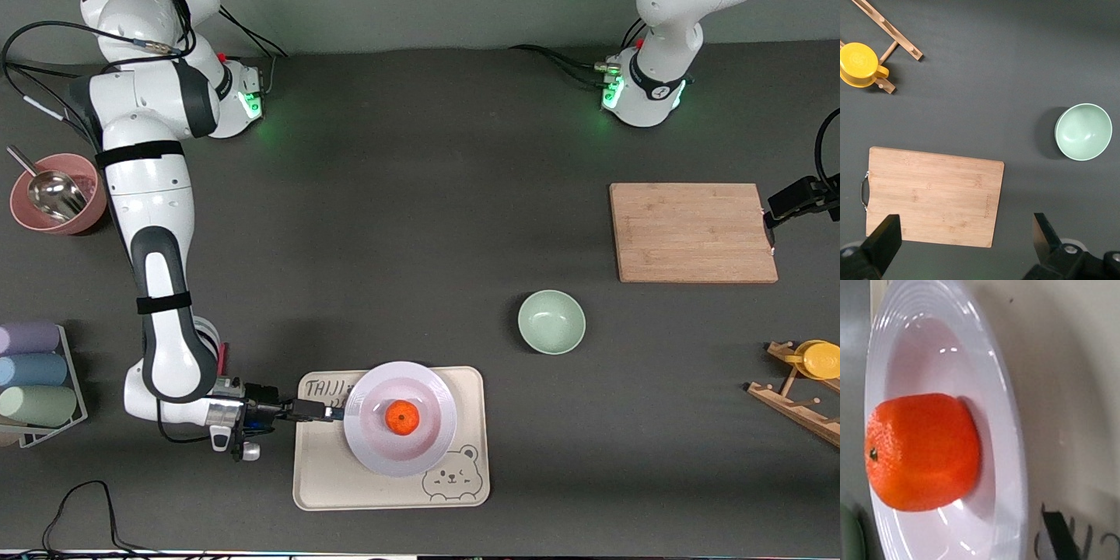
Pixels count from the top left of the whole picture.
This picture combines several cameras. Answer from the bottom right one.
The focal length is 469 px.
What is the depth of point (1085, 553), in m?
0.199
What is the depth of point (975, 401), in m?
0.269
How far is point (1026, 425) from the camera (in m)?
0.234
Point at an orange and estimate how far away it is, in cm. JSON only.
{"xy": [922, 453], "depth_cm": 24.7}
